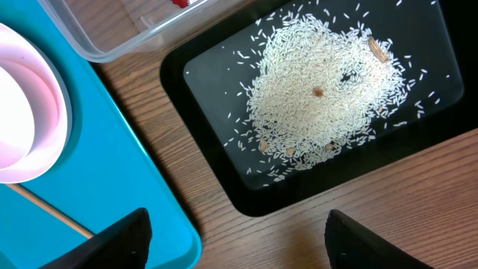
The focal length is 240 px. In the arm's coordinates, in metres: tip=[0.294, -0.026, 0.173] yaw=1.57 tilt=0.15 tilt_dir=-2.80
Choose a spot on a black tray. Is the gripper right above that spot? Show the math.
Black tray: at (198, 78)
Going straight down, the gripper lands at: (246, 118)
Error right in the image ≈ -0.052 m
Error up in the image ≈ 0.043 m
Image right, in the arm's axes = (cos(yaw), sin(yaw)) = (cos(1.57), sin(1.57)) = (0.001, 1.000)
Image up, in the arm's axes = (-sin(yaw), cos(yaw)) = (-1.000, 0.001)
Move = error right * image right + error up * image up = -0.052 * (0.001, 1.000) + 0.043 * (-1.000, 0.001) = (-0.043, -0.052) m
Goal = tip + move = (0.294, -0.026) + (-0.043, -0.052) = (0.251, -0.078) m
Distance to move = sqrt((-0.043)^2 + (-0.052)^2) = 0.067 m
Lined up (within 0.02 m)? 0.067 >= 0.02, so no
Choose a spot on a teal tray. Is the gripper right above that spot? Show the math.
Teal tray: at (103, 181)
Going straight down, the gripper lands at: (246, 118)
Error right in the image ≈ -0.178 m
Error up in the image ≈ -0.085 m
Image right, in the arm's axes = (cos(yaw), sin(yaw)) = (cos(1.57), sin(1.57)) = (0.001, 1.000)
Image up, in the arm's axes = (-sin(yaw), cos(yaw)) = (-1.000, 0.001)
Move = error right * image right + error up * image up = -0.178 * (0.001, 1.000) + (-0.085) * (-1.000, 0.001) = (0.085, -0.178) m
Goal = tip + move = (0.294, -0.026) + (0.085, -0.178) = (0.379, -0.204) m
Distance to move = sqrt(0.085^2 + (-0.178)^2) = 0.197 m
Lined up (within 0.02 m)? 0.197 >= 0.02, so no
